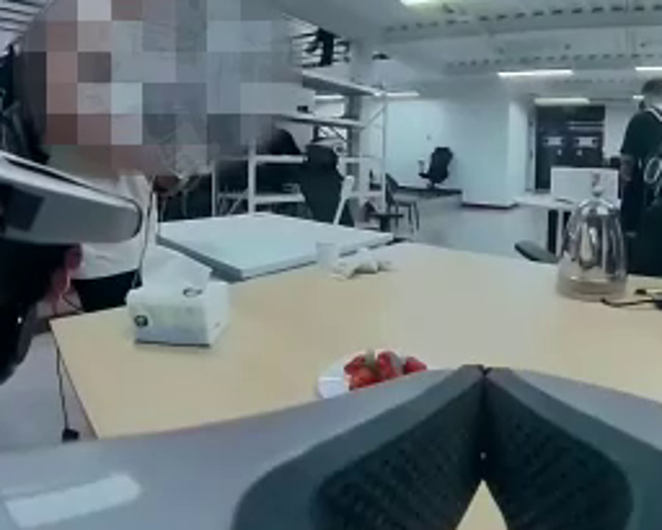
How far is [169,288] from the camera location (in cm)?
63.6

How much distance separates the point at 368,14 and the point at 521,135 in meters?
2.556

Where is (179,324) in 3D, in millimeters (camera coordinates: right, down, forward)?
(-228, 91, 628)

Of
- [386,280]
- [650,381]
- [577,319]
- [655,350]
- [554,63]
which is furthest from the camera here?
[554,63]

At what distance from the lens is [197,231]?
1524mm

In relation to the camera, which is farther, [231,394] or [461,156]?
[461,156]

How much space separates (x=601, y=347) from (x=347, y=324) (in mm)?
419

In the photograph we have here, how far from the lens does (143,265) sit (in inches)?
25.64

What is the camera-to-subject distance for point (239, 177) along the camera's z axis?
12.733ft

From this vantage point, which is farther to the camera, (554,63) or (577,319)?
(554,63)

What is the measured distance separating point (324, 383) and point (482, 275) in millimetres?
568

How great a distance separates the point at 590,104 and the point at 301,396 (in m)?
5.148

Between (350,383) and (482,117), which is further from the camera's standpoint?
(482,117)

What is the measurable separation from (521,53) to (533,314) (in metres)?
4.799

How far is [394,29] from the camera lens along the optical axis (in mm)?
4644

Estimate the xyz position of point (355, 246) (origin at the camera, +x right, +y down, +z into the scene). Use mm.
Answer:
(75, -56, 1278)

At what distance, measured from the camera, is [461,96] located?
4783 millimetres

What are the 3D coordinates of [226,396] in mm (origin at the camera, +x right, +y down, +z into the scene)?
(-131, 159, 507)

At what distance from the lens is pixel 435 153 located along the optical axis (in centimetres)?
507.8

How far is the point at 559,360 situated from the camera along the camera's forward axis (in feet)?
1.620

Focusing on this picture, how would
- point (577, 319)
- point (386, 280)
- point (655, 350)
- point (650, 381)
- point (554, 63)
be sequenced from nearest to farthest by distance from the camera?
point (650, 381) < point (655, 350) < point (577, 319) < point (386, 280) < point (554, 63)

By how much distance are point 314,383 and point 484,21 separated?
4.833 m

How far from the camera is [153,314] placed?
0.631 metres
